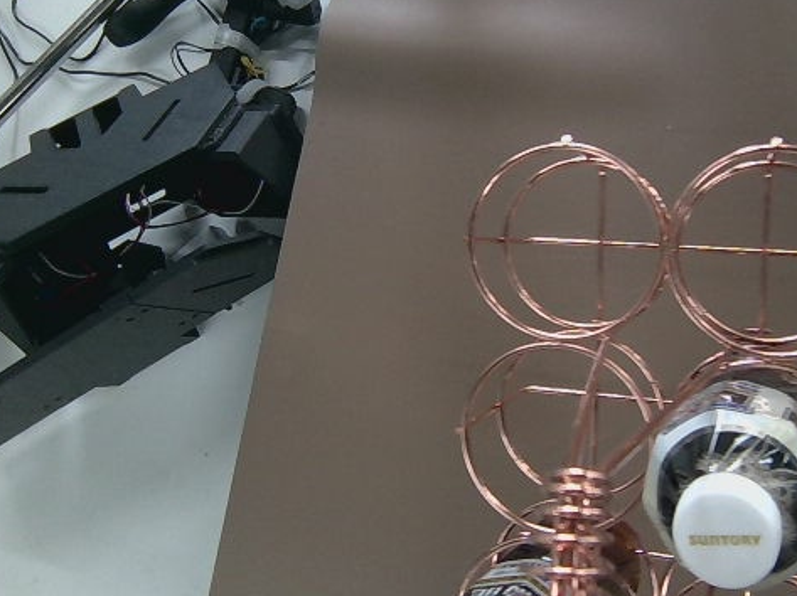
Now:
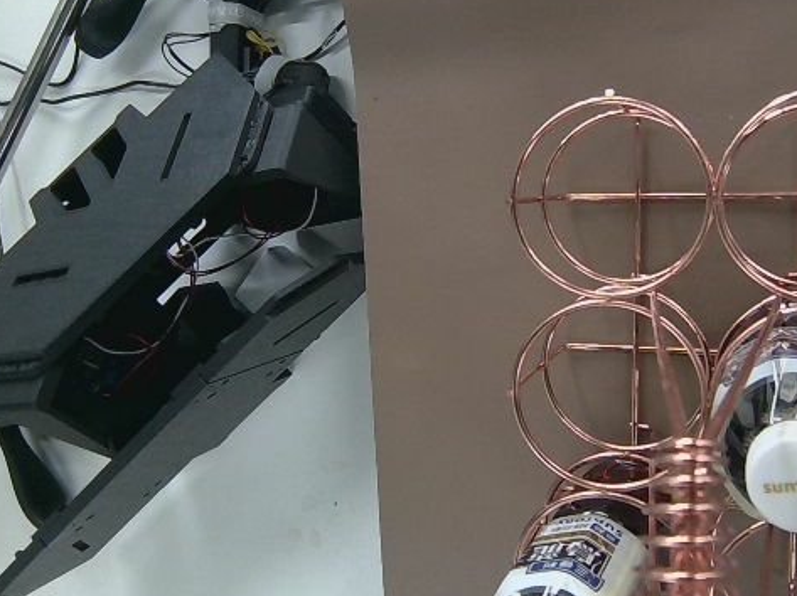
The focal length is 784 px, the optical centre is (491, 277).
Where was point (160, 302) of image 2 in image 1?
[110, 246]
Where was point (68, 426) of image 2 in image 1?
[8, 311]
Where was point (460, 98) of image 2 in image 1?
[386, 137]
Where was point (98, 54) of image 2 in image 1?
[119, 44]
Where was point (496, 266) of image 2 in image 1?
[381, 267]
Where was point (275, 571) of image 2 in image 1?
[136, 504]
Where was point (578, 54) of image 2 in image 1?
[478, 126]
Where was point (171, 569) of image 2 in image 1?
[43, 486]
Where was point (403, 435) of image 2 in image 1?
[275, 385]
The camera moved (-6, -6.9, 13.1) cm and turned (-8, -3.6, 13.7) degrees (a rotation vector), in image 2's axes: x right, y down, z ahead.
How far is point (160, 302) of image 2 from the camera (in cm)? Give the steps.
Match in image 1: (110, 246)
Lens distortion: small
Corrected for the turn = (110, 246) rotated by (8, 3.6, -13.7) degrees = (157, 223)
Parallax in y = 223 − 302 = -79 px
Pixels from centre = 223 − 277 = -54 px
Depth = (focal length × move down − pixels from centre × move ahead) / parallax = (784 × (-6.9) − (-54) × 13.1) / (-79) = (-5409.6 − (-707.4)) / (-79) = -4702.2 / (-79) = 59.5 cm
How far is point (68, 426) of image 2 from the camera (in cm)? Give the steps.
Match in image 1: (8, 311)
Lens distortion: small
Corrected for the turn = (8, 311) rotated by (8, 3.6, -13.7) degrees = (84, 306)
Parallax in y = 306 − 426 = -120 px
Pixels from centre = 306 − 277 = 29 px
Depth = (focal length × move down − pixels from centre × move ahead) / parallax = (784 × (-6.9) − 29 × 13.1) / (-120) = (-5409.6 − 379.9) / (-120) = -5789.5 / (-120) = 48.2 cm
